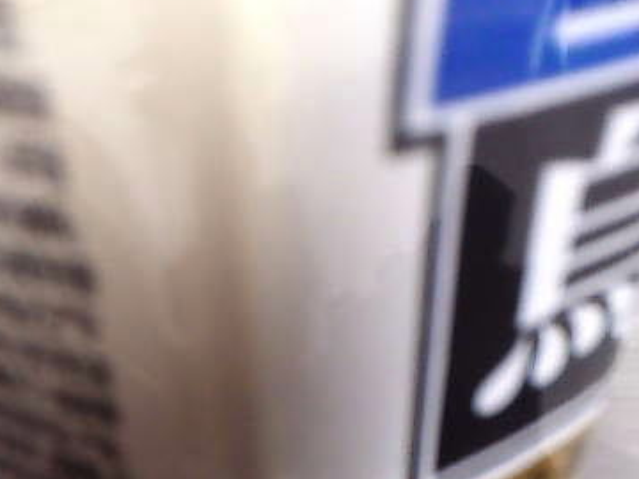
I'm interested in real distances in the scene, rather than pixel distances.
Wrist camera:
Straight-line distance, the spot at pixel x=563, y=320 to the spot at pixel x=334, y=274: 2.1 cm.
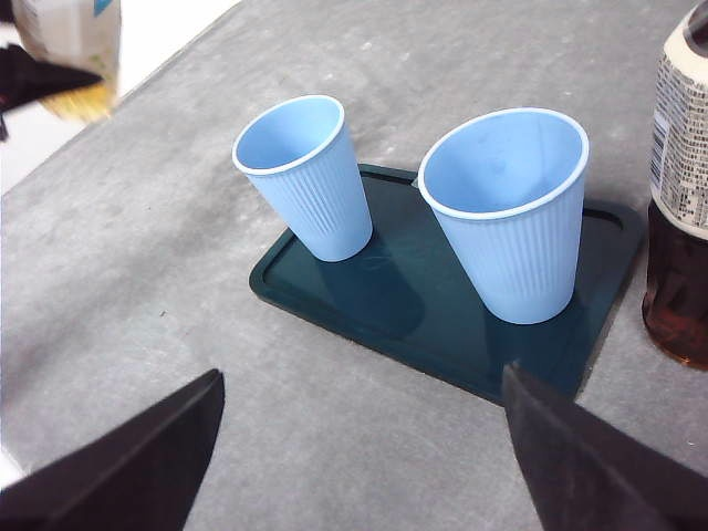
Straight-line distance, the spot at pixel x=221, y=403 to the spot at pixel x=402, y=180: 33.8 cm.
